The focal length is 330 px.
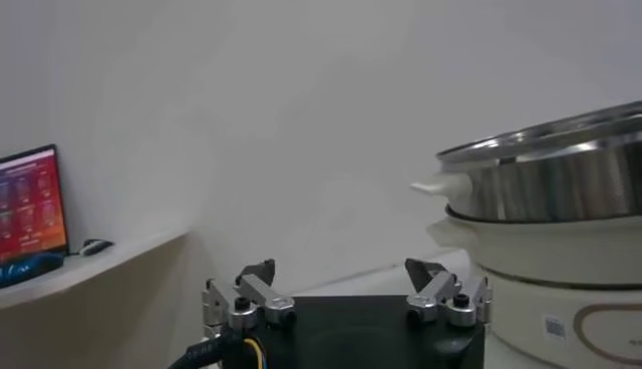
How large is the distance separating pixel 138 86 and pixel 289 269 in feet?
1.653

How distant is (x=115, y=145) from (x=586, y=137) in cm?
79.5

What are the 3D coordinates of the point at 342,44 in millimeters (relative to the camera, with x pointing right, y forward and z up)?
(38, 676, 294)

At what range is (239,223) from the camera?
0.708 m

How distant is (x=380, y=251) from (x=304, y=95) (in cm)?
36.5

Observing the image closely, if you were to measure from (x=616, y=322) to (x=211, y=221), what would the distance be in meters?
0.655

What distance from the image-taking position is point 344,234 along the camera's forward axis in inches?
27.72

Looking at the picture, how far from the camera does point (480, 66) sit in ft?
2.208

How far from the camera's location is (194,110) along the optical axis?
0.694 metres

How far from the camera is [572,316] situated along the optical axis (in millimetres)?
283

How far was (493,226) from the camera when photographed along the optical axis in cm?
31.6

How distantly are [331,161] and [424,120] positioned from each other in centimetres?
21.1

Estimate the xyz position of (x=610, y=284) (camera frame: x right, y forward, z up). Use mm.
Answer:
(232, 264, -78)

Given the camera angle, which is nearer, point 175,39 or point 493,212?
point 493,212

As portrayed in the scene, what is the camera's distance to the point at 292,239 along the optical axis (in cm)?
70.8

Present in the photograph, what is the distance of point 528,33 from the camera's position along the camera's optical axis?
0.667m

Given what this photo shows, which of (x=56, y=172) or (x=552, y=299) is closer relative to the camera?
(x=552, y=299)

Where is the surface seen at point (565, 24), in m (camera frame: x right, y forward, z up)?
(0.491, 0.665, 0.332)

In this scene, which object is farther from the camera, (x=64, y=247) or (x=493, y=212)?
(x=64, y=247)

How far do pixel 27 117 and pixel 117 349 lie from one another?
54.5 centimetres

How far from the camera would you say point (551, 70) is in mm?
671
